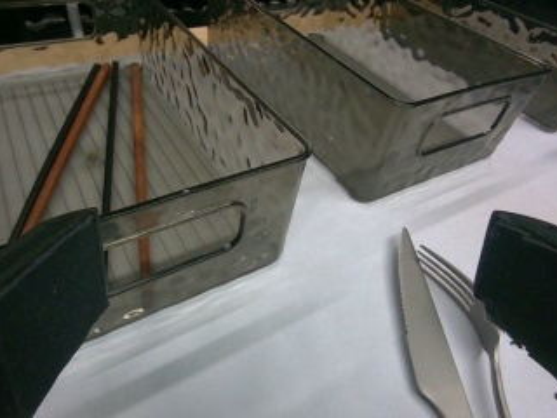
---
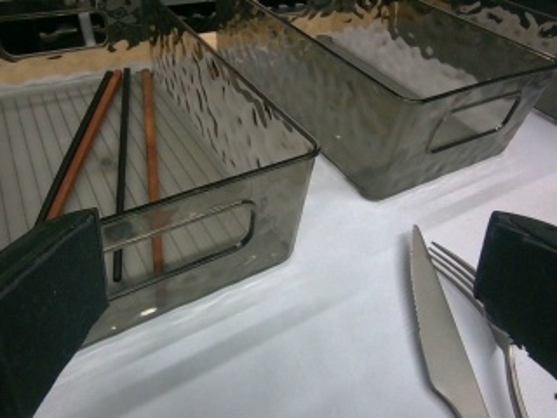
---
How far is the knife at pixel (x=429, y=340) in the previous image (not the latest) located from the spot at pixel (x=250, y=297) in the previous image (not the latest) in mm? 92 mm
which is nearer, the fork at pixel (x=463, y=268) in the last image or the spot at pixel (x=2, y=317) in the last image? the spot at pixel (x=2, y=317) in the last image
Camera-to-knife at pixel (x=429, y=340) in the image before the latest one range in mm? 192 mm
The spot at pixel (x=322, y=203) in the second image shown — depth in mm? 259 mm
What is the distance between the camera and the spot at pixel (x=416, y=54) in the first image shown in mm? 363 mm
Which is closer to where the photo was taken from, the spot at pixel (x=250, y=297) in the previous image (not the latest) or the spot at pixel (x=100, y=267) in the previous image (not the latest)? the spot at pixel (x=100, y=267) in the previous image (not the latest)
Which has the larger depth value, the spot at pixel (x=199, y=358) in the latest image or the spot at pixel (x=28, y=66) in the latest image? the spot at pixel (x=28, y=66) in the latest image
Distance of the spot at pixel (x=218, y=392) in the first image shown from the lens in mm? 163 mm
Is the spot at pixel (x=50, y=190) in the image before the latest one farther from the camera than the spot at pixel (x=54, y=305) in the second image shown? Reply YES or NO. YES
